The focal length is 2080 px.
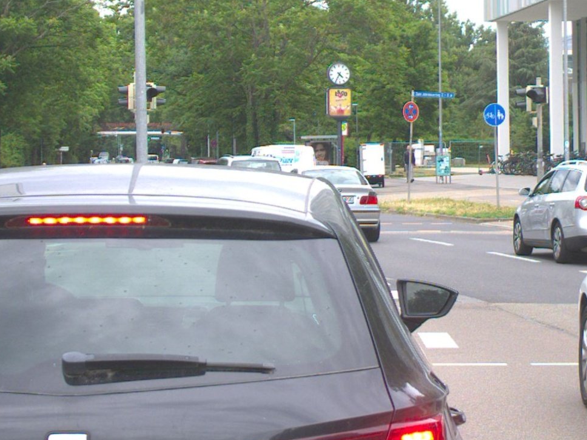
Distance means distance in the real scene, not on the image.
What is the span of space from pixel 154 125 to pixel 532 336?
25.3 m

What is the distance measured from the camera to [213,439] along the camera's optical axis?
416 cm

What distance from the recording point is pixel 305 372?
431 centimetres

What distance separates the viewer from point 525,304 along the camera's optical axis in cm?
2112

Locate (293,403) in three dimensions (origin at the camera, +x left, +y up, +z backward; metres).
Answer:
(0.00, -0.36, -4.13)

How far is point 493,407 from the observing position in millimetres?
12279

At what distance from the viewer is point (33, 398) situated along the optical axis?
13.6 ft

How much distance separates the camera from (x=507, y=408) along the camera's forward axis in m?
12.3

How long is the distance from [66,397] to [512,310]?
16253 millimetres

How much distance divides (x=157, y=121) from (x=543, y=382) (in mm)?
33130

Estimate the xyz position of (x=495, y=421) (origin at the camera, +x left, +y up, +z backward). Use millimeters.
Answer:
(-1127, -1120, -11636)

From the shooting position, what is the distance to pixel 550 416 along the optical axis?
472 inches

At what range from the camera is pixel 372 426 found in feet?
13.7

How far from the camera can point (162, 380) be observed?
4134 millimetres

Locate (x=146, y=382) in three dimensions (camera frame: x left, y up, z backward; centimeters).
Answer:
(29, -32, -408)

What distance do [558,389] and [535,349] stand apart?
290 cm
